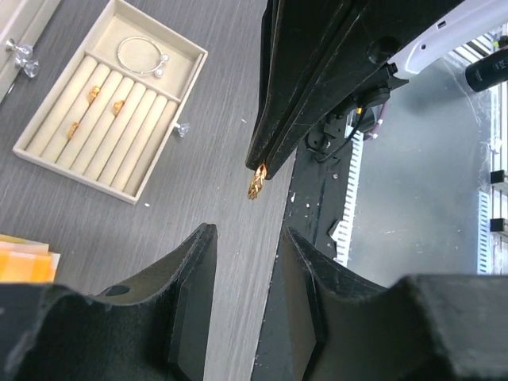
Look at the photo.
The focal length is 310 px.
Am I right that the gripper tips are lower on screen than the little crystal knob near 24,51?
Yes.
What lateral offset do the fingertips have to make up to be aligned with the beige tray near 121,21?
The side offset from the fingertips to the beige tray near 121,21 works out to 17.0 cm to the left.
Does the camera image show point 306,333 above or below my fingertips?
In the camera image, point 306,333 is below the fingertips.
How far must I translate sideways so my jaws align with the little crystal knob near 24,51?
For the fingers to line up with the little crystal knob near 24,51, the hand should shift 22.5 cm to the left.
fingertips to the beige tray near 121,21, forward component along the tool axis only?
Measured along the approach axis, the fingertips are short of the beige tray near 121,21 by 35.2 cm.
